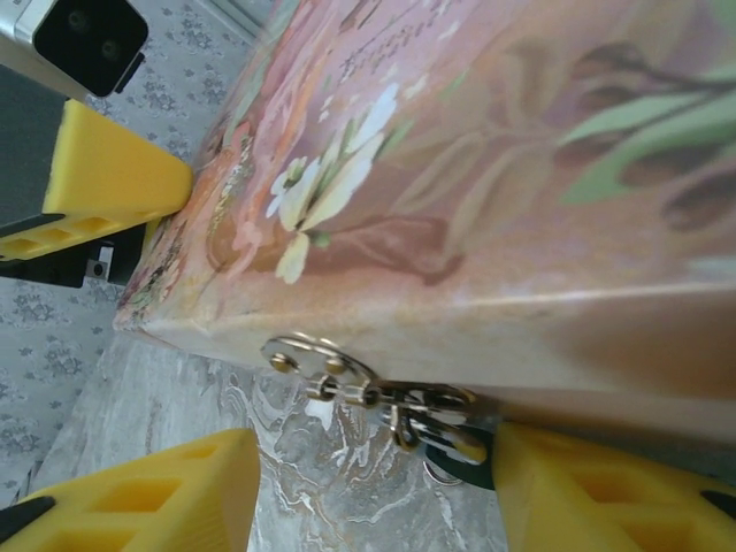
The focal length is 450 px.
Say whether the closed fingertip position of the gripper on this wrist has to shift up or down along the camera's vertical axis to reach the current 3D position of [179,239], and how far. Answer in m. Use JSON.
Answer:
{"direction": "up", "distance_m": 0.046}

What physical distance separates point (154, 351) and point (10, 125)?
0.323 m

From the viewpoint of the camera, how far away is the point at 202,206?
12.2 centimetres

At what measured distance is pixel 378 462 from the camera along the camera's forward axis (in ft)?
0.487

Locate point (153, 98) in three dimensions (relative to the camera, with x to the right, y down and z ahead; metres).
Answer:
(-0.315, -0.258, 0.648)

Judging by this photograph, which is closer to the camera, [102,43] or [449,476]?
[449,476]

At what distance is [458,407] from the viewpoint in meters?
0.079

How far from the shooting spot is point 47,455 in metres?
0.571

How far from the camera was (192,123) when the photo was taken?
680 millimetres

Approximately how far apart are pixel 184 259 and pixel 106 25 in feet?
0.439

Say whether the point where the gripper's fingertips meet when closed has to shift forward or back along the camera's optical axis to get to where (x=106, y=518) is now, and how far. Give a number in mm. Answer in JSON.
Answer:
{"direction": "back", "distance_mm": 33}

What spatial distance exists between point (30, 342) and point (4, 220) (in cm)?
58.6

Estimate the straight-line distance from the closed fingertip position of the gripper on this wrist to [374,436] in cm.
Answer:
6.5

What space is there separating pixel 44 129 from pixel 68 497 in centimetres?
10.5

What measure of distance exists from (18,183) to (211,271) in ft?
0.234

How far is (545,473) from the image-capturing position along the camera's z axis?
0.069 meters

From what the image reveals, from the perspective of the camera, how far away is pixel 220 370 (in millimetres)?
280

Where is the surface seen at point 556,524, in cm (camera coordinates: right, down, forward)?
(2.6, 3.5, 6.2)

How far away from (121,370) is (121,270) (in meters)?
0.348

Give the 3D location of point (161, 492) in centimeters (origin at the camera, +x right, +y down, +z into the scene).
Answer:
(-3.4, 3.5, 7.3)

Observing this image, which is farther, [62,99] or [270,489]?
[270,489]

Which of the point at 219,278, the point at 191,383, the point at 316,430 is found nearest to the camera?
the point at 219,278

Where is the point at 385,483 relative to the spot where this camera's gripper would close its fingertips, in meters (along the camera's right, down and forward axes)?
(0.004, 0.031, 0.049)

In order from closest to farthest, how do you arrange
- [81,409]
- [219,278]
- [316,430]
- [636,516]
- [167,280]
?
[636,516]
[219,278]
[167,280]
[316,430]
[81,409]

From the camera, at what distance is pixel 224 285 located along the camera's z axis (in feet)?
0.275

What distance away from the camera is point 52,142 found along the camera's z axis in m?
0.124
